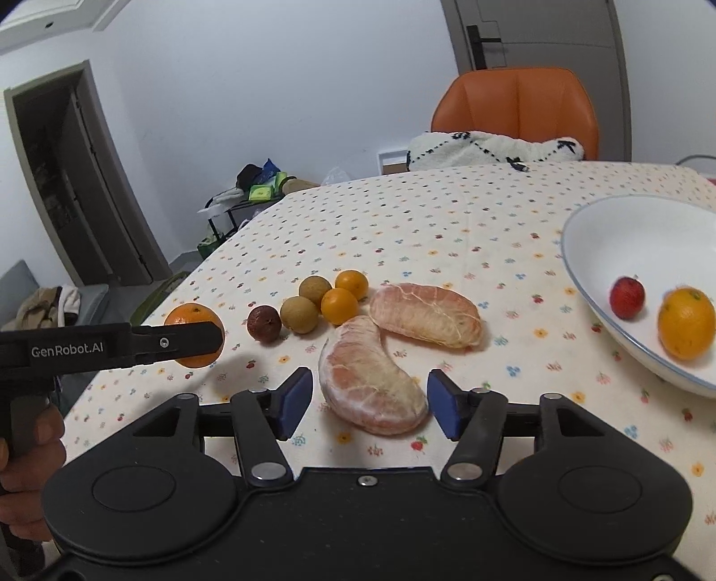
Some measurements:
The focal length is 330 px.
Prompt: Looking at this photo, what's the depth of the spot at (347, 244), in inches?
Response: 13.2 inches

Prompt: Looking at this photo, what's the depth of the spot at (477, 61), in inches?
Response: 48.7 inches

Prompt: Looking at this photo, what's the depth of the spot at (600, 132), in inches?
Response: 48.5 inches

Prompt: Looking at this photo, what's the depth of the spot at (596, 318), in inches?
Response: 6.8 inches

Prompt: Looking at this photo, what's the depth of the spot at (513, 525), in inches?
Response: 1.6 inches

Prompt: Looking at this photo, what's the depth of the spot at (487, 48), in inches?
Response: 46.4 inches

